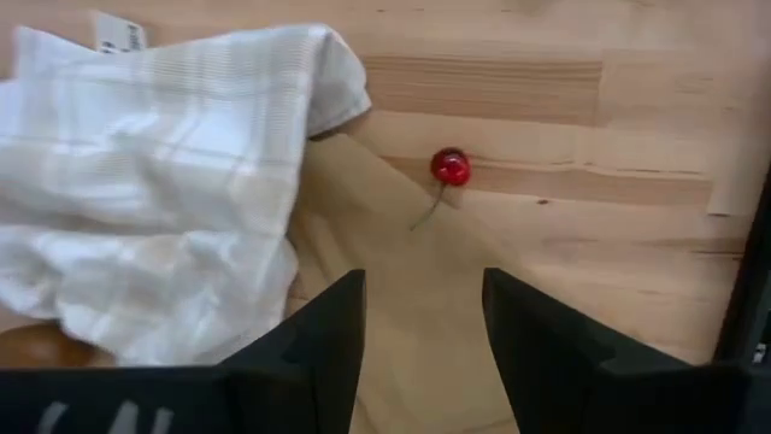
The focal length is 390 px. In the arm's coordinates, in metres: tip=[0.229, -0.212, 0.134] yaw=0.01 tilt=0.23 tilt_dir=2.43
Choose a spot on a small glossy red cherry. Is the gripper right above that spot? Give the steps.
Small glossy red cherry: at (449, 168)
Going straight down, the gripper lands at: (448, 199)
Error right in the picture ≈ 0.000 m
Error up in the picture ≈ 0.020 m
Picture right, in the arm's axes = (cos(yaw), sin(yaw)) = (cos(0.01), sin(0.01)) = (1.000, 0.010)
Picture up, in the arm's axes = (-sin(yaw), cos(yaw)) = (-0.010, 1.000)
Move = error right * picture right + error up * picture up = 0.000 * (1.000, 0.010) + 0.020 * (-0.010, 1.000) = (0.000, 0.020) m
Goal = tip + move = (0.229, -0.212) + (0.000, 0.020) = (0.229, -0.192) m
Distance to move = sqrt(0.000^2 + 0.020^2) = 0.02000 m
Lined up (within 0.02 m)? 0.02000 >= 0.02, so no
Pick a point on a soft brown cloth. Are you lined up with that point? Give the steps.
Soft brown cloth: at (410, 300)
Going straight down, the gripper lands at: (448, 199)
Error right in the picture ≈ -0.023 m
Error up in the picture ≈ -0.066 m
Picture right, in the arm's axes = (cos(yaw), sin(yaw)) = (cos(0.01), sin(0.01)) = (1.000, 0.010)
Picture up, in the arm's axes = (-sin(yaw), cos(yaw)) = (-0.010, 1.000)
Move = error right * picture right + error up * picture up = -0.023 * (1.000, 0.010) + (-0.066) * (-0.010, 1.000) = (-0.022, -0.066) m
Goal = tip + move = (0.229, -0.212) + (-0.022, -0.066) = (0.207, -0.278) m
Distance to move = sqrt((-0.022)^2 + (-0.066)^2) = 0.070 m
Lined up (within 0.02 m)? 0.070 >= 0.02, so no
